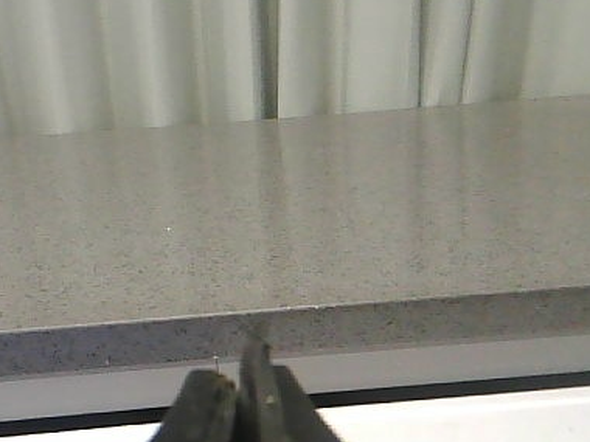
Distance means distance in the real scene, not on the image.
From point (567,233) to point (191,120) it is 66.4 cm.
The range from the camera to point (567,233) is 70.4 cm.
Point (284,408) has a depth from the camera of 10.2 cm.
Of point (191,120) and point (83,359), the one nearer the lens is point (83,359).
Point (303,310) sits 59.1 cm from the camera.
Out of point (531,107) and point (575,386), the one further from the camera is point (531,107).
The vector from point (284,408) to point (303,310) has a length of 49.0 cm.
